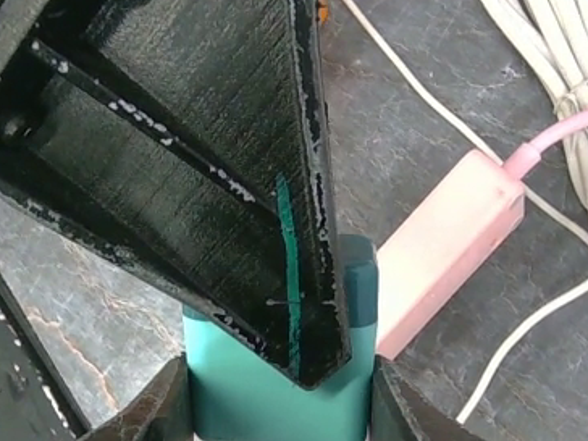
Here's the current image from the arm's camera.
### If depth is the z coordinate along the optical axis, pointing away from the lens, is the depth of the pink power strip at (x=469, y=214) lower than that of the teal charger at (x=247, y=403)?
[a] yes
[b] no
b

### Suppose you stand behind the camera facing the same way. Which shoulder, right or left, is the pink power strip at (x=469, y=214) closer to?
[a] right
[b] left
a

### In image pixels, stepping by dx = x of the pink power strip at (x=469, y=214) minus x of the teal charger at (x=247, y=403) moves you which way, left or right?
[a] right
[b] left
a

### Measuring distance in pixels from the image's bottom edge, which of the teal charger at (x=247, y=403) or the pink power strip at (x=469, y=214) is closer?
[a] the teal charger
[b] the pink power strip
a

